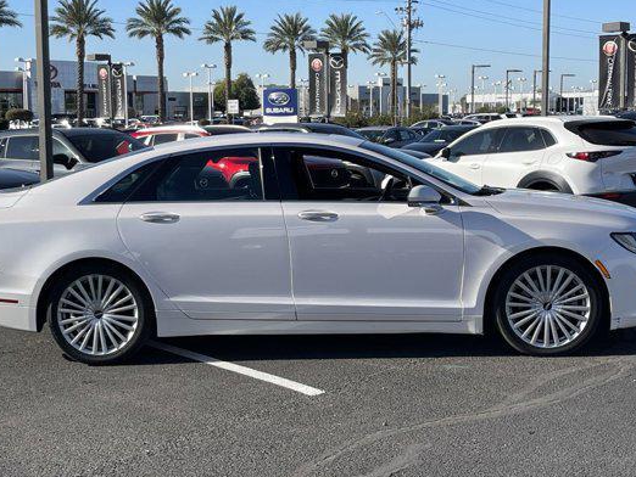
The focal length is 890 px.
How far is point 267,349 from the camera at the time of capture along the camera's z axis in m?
6.73

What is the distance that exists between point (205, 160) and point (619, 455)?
3.43 meters

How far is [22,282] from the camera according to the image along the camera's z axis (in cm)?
624

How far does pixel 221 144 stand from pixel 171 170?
409 millimetres

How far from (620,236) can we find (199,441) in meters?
3.26

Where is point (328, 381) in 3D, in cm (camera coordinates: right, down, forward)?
(7, 95, 590)

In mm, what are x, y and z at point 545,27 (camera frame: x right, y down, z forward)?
(5230, -4866, 20437)

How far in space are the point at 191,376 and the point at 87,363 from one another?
32.7 inches

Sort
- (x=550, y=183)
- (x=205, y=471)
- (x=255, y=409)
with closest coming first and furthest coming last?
(x=205, y=471) → (x=255, y=409) → (x=550, y=183)

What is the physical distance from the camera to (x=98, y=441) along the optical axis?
487 centimetres

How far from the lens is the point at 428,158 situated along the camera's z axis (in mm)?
14352

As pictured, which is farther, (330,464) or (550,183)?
(550,183)

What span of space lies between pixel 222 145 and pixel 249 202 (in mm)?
514

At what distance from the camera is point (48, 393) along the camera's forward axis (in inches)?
226

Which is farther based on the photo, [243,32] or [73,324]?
[243,32]

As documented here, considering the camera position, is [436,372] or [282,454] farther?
[436,372]

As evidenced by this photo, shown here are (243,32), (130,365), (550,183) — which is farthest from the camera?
(243,32)

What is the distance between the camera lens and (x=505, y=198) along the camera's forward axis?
636 centimetres

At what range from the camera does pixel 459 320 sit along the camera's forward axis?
6.17 metres

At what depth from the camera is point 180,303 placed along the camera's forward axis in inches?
244

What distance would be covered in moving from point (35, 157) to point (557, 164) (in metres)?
8.39

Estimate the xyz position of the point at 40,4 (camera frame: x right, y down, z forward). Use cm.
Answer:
(-355, -301, 1137)

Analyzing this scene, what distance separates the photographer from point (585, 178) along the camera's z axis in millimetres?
11053
